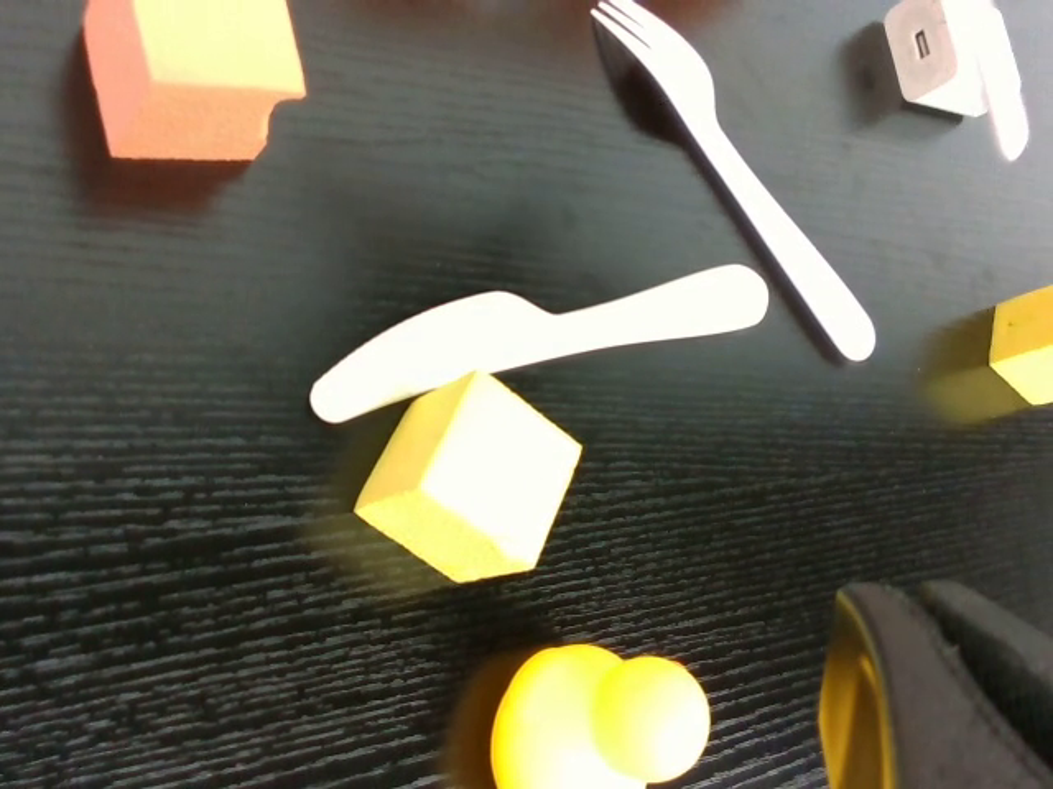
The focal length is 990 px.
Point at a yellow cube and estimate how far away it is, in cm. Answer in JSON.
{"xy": [469, 480], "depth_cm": 22.4}
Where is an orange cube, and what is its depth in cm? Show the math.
Pixel: (191, 74)
Opposite edges: (92, 80), (303, 80)
Size in pixels = 303 - 92 = 211 px
True size ~ 5.1 cm
Distance from the camera = focal length * true size / size in pixels = 990 * 5.1 / 211 = 23.9 cm
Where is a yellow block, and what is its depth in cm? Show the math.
Pixel: (1022, 337)
Opposite edges: (1021, 296), (1021, 395)
Size in pixels = 395 - 296 = 99 px
True size ~ 4.4 cm
Distance from the camera = focal length * true size / size in pixels = 990 * 4.4 / 99 = 44.0 cm
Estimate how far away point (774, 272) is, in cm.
37.0
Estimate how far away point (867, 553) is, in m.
0.356
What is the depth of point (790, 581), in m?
0.330
